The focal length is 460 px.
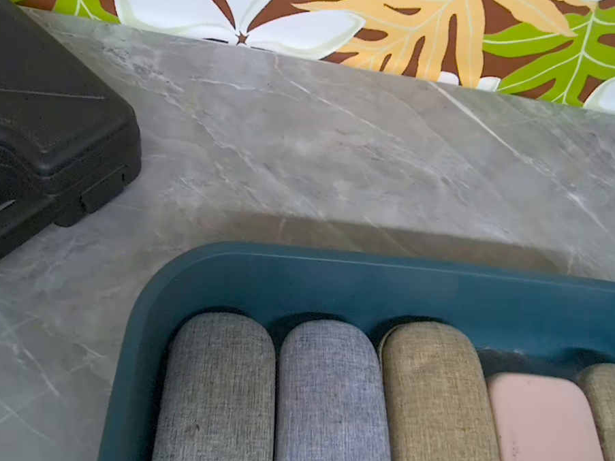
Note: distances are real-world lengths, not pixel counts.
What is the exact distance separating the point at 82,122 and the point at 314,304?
6.63 inches

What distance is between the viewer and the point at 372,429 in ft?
0.803

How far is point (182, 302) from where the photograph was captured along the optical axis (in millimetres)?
244

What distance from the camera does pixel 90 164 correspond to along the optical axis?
0.269 metres

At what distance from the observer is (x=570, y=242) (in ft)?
1.311

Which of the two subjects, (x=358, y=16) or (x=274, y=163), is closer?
(x=274, y=163)

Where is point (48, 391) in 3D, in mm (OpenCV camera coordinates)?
(-145, 84, 250)

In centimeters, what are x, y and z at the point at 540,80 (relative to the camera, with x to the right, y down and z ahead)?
(25.0, -15.1, 50.6)

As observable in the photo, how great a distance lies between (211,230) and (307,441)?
0.500ft

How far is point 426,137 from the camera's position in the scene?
0.423m

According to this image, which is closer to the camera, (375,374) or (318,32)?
(375,374)

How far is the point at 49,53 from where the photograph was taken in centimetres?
28.4

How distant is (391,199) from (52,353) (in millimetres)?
260

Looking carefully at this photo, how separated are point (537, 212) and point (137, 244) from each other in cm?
33.2

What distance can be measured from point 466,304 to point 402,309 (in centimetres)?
4.0

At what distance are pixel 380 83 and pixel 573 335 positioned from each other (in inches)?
10.32

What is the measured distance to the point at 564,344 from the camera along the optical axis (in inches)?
12.80

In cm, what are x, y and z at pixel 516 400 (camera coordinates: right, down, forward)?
(12.4, 9.6, 27.4)

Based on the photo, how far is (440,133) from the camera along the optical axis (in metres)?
0.430

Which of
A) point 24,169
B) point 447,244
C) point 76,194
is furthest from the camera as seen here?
point 447,244

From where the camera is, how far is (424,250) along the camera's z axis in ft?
1.177

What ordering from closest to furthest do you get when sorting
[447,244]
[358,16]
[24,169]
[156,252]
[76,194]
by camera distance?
[24,169], [76,194], [156,252], [447,244], [358,16]

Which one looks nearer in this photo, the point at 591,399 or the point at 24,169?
the point at 24,169
